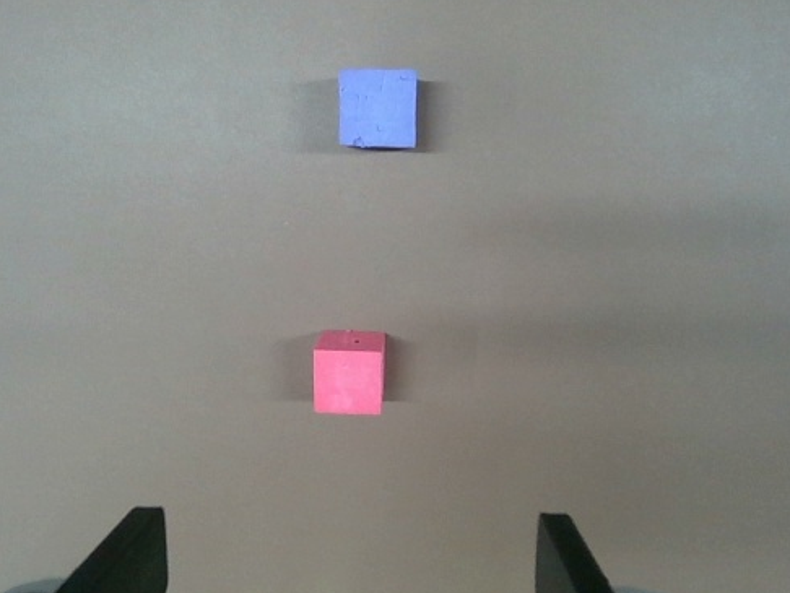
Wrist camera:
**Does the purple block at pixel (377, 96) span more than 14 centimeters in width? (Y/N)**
N

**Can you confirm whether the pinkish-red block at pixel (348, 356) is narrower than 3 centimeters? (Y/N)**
N

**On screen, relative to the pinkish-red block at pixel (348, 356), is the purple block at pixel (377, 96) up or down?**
up

